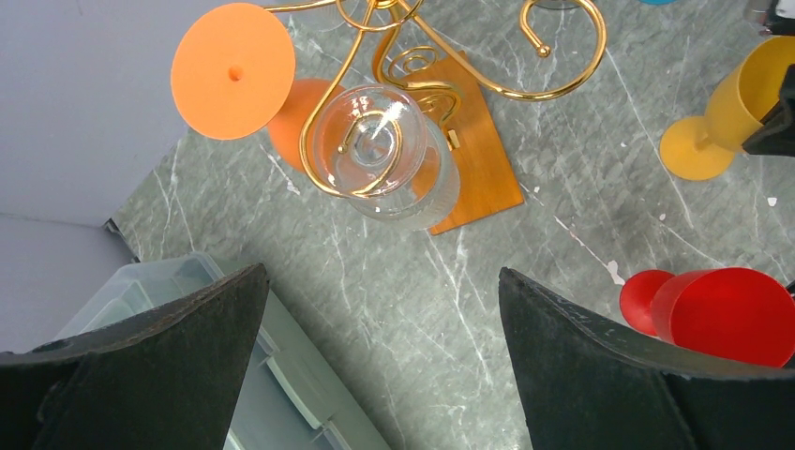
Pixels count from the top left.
Operator: How far must I push the gripper forward so the fingertips line up with the gold rack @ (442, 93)? Give it in cm. Round it. Leave out the unit.
Robot: 26
Operator: The gold rack - right of the hand or not? True or false?
Robot: True
